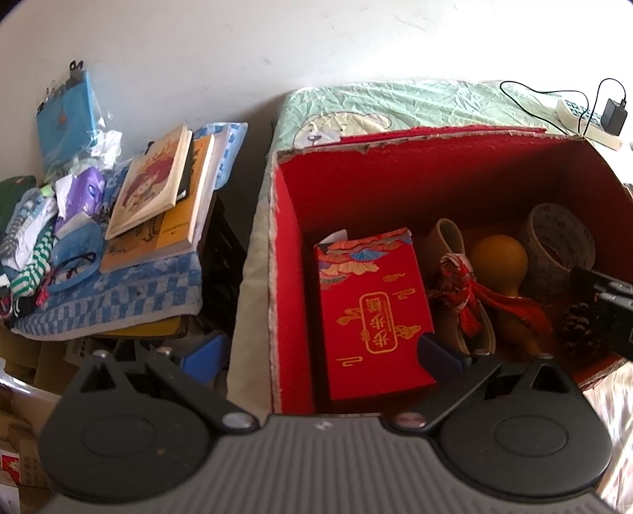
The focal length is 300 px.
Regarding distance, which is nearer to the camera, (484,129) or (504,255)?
(484,129)

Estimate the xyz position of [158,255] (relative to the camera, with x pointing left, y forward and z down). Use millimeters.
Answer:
(225, 349, -10)

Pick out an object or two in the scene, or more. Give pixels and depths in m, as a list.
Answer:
- pale green crumpled sheet [395, 103]: 0.460 m
- red knotted tassel [459, 280]: 0.209 m
- blue checked cloth [131, 292]: 0.334 m
- red box [435, 166]: 0.218 m
- plain white wall [276, 40]: 0.439 m
- orange gourd [500, 257]: 0.218 m

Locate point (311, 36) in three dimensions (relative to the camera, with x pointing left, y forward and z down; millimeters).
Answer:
(27, 436, -429)

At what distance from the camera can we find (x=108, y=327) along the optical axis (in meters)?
0.317

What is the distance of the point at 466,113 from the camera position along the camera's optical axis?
1.392 feet

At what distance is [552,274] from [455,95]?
1.402 feet

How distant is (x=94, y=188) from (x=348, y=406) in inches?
24.67

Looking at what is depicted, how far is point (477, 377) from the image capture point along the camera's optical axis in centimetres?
7.5

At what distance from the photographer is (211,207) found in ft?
1.343

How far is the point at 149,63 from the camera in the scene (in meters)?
0.430

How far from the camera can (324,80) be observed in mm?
521

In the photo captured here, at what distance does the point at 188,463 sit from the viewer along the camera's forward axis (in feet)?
0.138

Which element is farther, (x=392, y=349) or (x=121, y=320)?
(x=121, y=320)

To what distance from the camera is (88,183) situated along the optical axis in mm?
442

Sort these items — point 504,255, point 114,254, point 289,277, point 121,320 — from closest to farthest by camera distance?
point 289,277 < point 504,255 < point 121,320 < point 114,254

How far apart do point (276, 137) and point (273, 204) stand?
324 mm

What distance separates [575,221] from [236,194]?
2.477 ft
